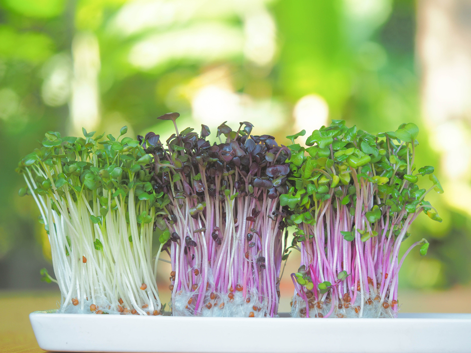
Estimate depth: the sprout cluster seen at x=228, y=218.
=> ~26.6 cm
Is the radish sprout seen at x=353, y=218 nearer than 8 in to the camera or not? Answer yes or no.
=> No
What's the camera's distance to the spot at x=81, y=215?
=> ~27.3 cm
